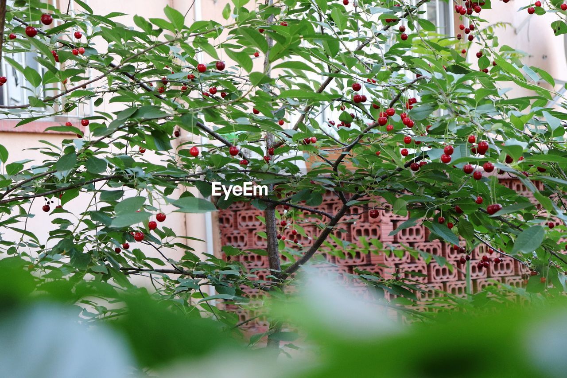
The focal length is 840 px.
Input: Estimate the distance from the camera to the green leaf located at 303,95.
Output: 147 centimetres
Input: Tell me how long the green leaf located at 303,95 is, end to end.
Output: 8 centimetres
